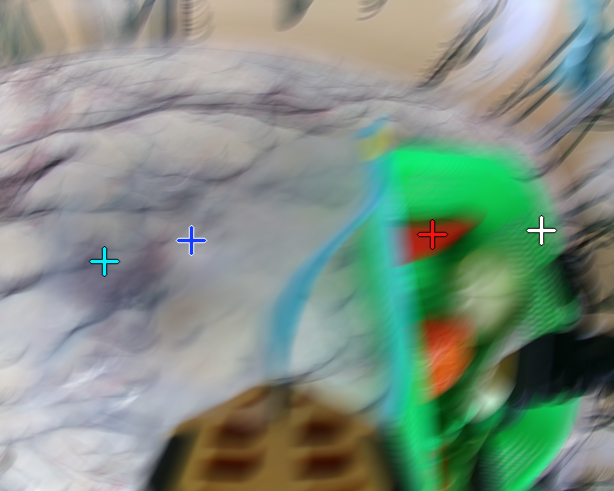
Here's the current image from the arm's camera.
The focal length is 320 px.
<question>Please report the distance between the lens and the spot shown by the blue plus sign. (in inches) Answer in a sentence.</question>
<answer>I'd estimate 10.8 inches.</answer>
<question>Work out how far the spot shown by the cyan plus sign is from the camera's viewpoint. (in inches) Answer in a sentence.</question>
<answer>I'd estimate 9.8 inches.</answer>
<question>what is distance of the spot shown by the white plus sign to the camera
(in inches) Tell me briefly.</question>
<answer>10.8 inches, roughly.</answer>
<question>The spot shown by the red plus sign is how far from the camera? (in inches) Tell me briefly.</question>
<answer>Roughly 11.6 inches from the viewpoint.</answer>
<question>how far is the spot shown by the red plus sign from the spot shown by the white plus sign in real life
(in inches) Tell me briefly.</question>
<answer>roughly 6.1 inches</answer>
